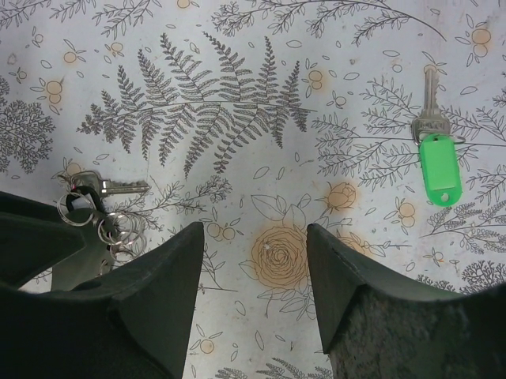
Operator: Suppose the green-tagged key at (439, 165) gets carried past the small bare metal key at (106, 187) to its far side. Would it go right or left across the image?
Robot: Left
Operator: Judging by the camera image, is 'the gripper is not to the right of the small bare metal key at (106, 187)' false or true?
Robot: False
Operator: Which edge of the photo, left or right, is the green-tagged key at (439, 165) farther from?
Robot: Left
